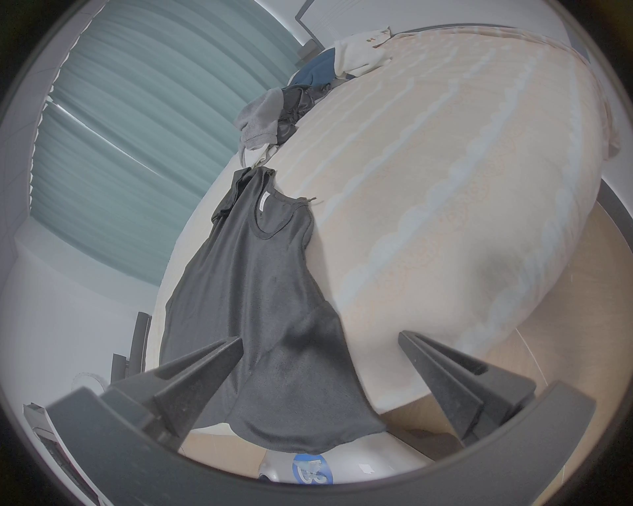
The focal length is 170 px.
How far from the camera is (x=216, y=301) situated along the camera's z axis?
0.766 feet

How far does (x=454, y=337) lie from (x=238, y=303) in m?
0.21

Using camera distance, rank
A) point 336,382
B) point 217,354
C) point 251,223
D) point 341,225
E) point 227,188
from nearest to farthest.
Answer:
point 217,354, point 336,382, point 341,225, point 251,223, point 227,188

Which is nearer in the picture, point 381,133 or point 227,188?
point 381,133

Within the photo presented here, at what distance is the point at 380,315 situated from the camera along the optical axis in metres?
0.10

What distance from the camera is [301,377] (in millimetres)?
106

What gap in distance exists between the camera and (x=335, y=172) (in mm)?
186

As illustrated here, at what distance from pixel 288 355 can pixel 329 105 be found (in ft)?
1.55

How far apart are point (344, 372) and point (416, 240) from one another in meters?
0.10

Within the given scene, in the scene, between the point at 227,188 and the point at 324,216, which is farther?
the point at 227,188

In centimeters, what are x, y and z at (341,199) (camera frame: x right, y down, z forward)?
(2.4, -5.2, 16.0)

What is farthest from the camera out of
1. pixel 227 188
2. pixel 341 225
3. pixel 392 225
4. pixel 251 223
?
pixel 227 188

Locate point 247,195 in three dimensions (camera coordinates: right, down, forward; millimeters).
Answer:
(-138, -117, 322)

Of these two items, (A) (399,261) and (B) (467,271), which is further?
(A) (399,261)

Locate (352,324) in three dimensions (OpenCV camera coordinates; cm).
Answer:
(2.4, 4.6, 10.5)

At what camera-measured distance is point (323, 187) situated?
187mm

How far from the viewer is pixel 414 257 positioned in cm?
9.7

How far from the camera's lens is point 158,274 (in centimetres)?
184.7

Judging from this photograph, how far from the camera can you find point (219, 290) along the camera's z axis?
238 millimetres

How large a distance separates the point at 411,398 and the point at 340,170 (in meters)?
0.21

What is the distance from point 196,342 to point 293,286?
22.9cm

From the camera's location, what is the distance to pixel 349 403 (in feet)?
0.28

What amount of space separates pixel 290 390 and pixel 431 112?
0.29m
